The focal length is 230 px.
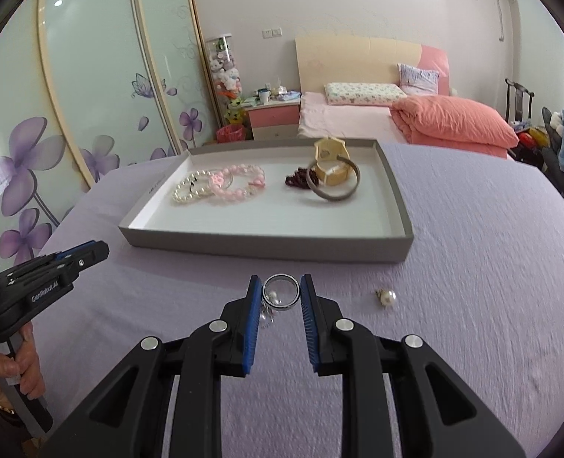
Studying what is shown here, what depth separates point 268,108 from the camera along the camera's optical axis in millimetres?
1726

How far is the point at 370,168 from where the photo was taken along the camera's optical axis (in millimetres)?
305

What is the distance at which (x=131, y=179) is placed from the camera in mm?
417

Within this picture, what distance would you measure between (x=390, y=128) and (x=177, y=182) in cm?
123.8

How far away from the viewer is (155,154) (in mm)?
1298

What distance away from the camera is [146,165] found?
452mm

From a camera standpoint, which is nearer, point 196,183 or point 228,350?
point 228,350

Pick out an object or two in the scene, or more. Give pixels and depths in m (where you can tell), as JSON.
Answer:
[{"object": "silver ring", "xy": [281, 297]}, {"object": "purple cloth", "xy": [486, 244]}, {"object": "tray", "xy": [267, 245], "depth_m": 0.198}]

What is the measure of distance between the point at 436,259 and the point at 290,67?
7.063 ft

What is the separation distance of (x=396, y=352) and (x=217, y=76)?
2218 millimetres

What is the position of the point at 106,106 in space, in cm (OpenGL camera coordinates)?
(-94.1, 65.0, -82.2)

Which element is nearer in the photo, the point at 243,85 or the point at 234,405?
the point at 234,405

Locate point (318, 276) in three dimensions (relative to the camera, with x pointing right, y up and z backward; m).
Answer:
(0.032, -0.041, -0.196)

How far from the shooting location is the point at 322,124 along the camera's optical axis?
4.059ft

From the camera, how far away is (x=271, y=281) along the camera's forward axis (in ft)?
0.42

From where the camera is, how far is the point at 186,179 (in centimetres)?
33.2

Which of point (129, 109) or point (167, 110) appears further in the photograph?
point (167, 110)

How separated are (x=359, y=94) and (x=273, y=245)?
5.569 feet
